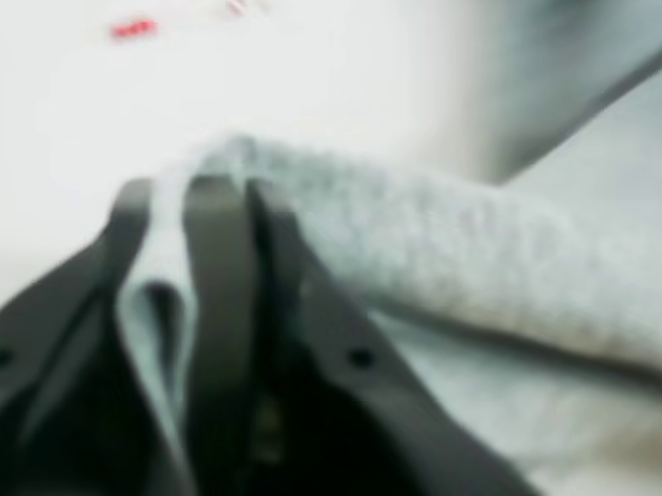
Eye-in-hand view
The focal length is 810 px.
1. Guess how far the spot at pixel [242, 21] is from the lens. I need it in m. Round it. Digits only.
0.31
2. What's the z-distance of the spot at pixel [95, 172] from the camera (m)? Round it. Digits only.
0.32
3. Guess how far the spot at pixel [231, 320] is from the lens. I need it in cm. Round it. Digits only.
10
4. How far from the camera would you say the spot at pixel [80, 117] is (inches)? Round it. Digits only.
13
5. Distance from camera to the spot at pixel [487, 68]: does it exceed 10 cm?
Yes.
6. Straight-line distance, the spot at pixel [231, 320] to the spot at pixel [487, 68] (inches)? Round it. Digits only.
8
